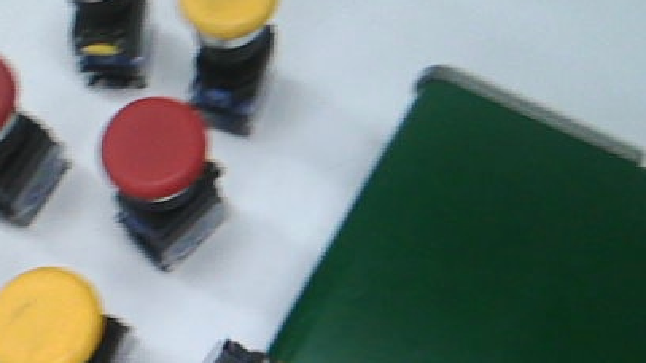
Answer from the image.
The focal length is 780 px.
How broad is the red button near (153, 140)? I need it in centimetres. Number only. 3.6
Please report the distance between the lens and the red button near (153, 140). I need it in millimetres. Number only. 267
